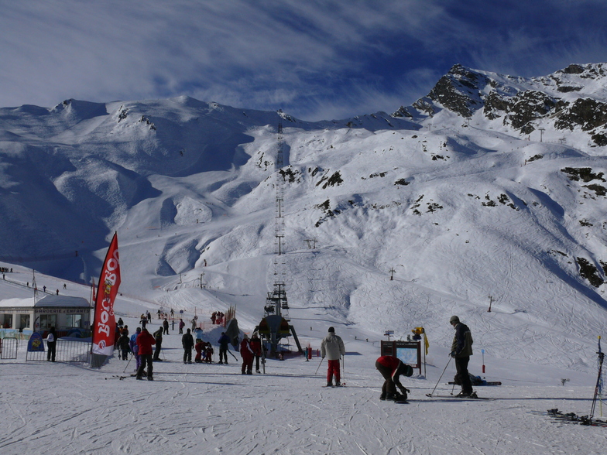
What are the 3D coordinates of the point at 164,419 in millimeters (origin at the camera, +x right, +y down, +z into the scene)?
(-2202, 3036, 8219)

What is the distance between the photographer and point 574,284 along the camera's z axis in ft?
202

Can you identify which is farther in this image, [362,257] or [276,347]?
[362,257]

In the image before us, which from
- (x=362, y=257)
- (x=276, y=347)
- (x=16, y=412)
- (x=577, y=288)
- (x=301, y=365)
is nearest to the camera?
(x=16, y=412)

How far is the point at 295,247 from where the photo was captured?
7869 cm

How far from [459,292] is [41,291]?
43702 mm

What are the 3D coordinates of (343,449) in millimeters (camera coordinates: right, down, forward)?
(519, 2900, 6758)

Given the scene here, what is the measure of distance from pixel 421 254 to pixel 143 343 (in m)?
59.3

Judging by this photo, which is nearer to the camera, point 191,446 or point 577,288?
point 191,446

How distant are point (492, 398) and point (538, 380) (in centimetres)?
2294

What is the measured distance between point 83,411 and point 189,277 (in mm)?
67176

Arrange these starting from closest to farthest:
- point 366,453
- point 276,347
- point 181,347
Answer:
point 366,453, point 181,347, point 276,347

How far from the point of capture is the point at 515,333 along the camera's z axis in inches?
1900

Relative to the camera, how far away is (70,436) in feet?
23.2

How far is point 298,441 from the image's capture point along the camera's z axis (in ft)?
23.2

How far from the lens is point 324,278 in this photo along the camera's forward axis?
212 ft

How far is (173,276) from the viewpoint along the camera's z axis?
7969 cm

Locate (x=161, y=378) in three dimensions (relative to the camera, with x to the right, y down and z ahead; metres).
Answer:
(-3.79, 4.03, 13.83)

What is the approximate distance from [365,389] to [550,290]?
52.9m

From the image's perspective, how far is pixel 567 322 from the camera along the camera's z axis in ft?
170

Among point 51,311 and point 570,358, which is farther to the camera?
point 570,358

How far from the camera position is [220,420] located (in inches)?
324

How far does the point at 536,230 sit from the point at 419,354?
193 feet
